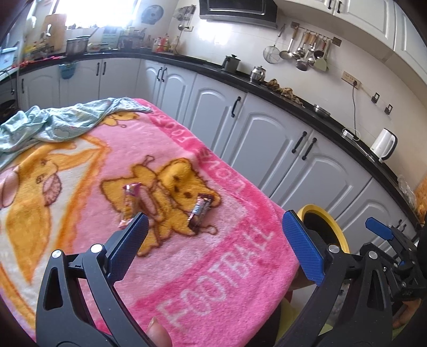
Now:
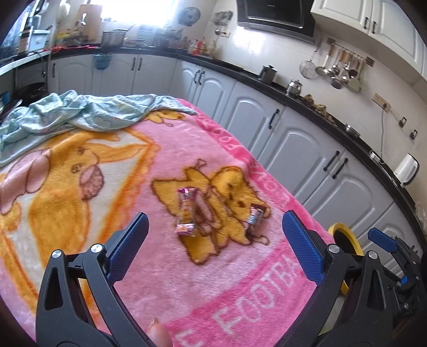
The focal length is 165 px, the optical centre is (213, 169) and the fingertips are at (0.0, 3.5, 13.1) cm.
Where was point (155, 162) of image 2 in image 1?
[105, 163]
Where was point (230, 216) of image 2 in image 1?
[174, 207]
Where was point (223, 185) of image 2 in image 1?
[169, 177]
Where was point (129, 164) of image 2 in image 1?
[82, 168]
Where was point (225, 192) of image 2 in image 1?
[169, 185]
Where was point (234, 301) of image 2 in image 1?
[178, 293]
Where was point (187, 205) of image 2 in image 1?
[128, 201]
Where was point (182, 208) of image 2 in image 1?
[124, 204]
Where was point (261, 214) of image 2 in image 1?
[208, 203]
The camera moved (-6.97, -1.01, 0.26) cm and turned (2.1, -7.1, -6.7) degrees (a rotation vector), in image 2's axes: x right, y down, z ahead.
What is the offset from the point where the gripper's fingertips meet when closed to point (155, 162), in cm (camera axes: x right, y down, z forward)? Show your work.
Same point in image 1: (105, 163)
Lens distortion: too large to triangulate
Estimated depth ≈ 31.5 cm
Right of the camera ≈ -11.7 cm
Down from the camera ≈ -1.5 cm
From the fingertips = (right, down, depth) − fingertips = (-11.7, -1.5, 31.5) − (0.0, 3.5, 13.1) = (-11.7, -5.0, 18.4) cm
If I closed now, would that point be between the fingertips? no
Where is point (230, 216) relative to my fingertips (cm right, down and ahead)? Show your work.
Same point in image 1: (174, 207)
Lens distortion: small
Without the rotation = (174, 207) rotated by (-2.1, 7.1, 6.7) degrees = (190, 209)
Disparity in x = 190 − 230 = -40 px
Pixels from centre = 190 − 213 = -23 px
Depth = (focal length × move right − pixels from centre × move ahead) ÷ disparity = (165 × (-6.97) − (-23) × 0.26) ÷ (-40) = (-1150.05 − (-5.98)) ÷ (-40) = -1144.07 ÷ (-40) = 28.6 cm
Right of the camera = (x − centre x) × depth ÷ focal length = (230 − 213) × 28.6 ÷ 165 = 2.9 cm
Down from the camera = (y − centre y) × depth ÷ focal length = (216 − 169) × 28.6 ÷ 165 = 8.1 cm
From the fingertips = (right, down, depth) − fingertips = (2.9, 8.1, 28.6) − (0.0, 3.5, 13.1) = (2.9, 4.6, 15.5) cm
If I closed now, would that point be between the fingertips? no
